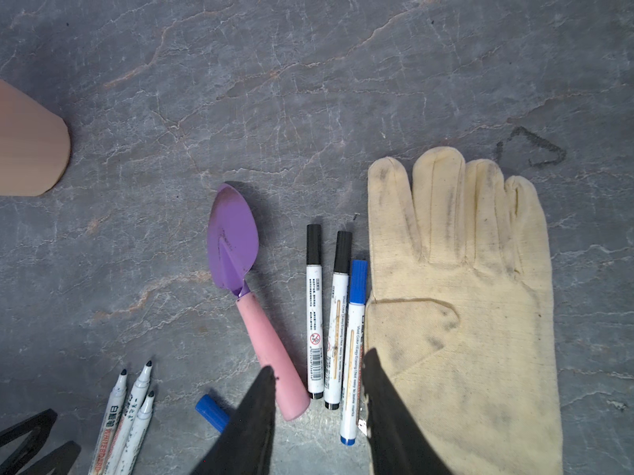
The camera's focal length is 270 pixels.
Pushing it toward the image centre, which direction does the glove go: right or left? Left
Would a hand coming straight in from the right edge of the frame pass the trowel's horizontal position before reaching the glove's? No
